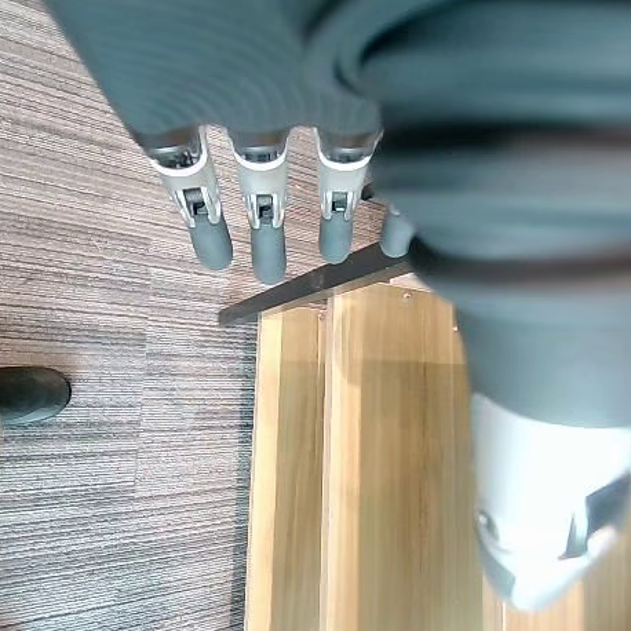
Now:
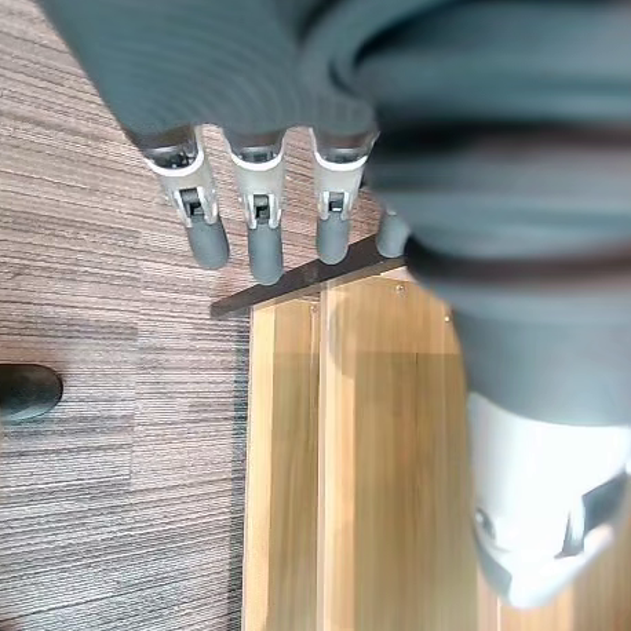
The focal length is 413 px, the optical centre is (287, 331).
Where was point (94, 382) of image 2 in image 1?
[101, 387]
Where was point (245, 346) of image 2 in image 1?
[253, 354]
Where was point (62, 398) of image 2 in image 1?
[70, 403]
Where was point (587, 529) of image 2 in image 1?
[591, 530]
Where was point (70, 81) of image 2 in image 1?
[86, 91]
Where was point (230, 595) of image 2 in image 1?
[233, 607]
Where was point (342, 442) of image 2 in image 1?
[348, 452]
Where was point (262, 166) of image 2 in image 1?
[265, 165]
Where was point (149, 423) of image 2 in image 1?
[155, 430]
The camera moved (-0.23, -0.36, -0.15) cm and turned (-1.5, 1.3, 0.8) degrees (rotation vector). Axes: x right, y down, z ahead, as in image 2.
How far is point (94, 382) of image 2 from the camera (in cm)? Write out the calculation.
Match in image 1: (101, 387)
Lens distortion: small
With the camera's turn undone = (101, 387) rotated by (1.5, -1.3, -0.8) degrees = (91, 379)
Shift in x = 91 − 94 = -3 px, too small to triangulate
Depth ≈ 52.4 cm
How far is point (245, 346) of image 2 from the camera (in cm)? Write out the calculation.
Match in image 1: (253, 354)
Lens distortion: small
With the camera's turn undone = (253, 354) rotated by (1.5, -1.3, -0.8) degrees = (244, 344)
Shift in y = 344 − 346 = -2 px, too small to triangulate
Depth ≈ 62.8 cm
